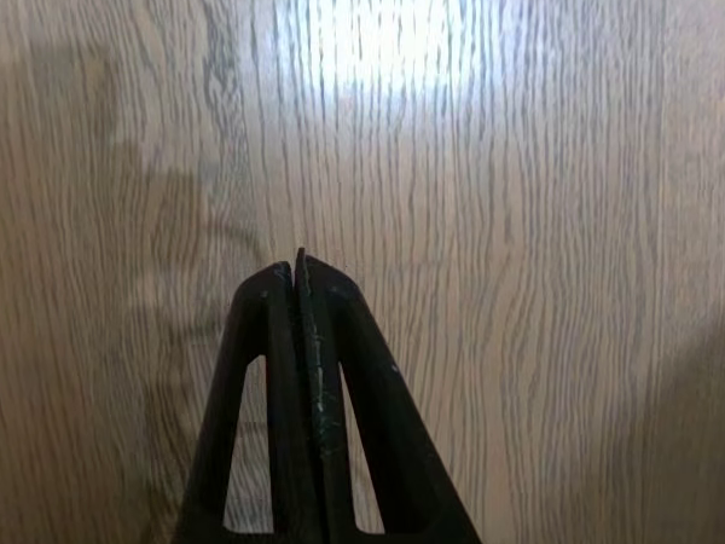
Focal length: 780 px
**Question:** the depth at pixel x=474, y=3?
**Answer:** 48.3 cm, roughly.

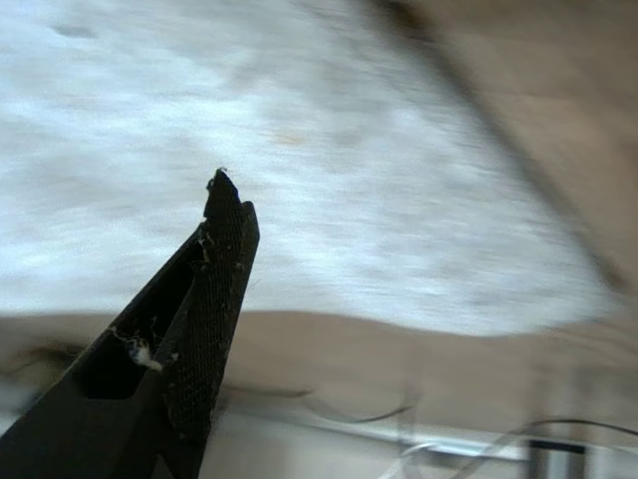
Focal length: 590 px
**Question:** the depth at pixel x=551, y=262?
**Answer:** 26.9 cm, roughly.

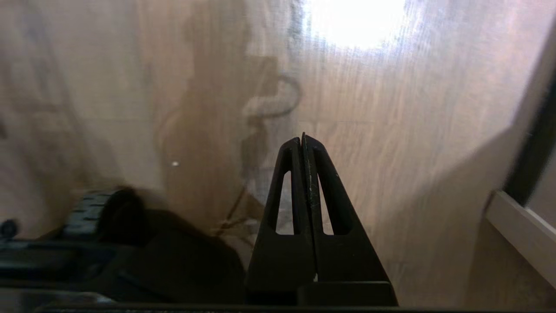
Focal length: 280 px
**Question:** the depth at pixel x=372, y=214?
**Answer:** 54.1 cm, roughly.

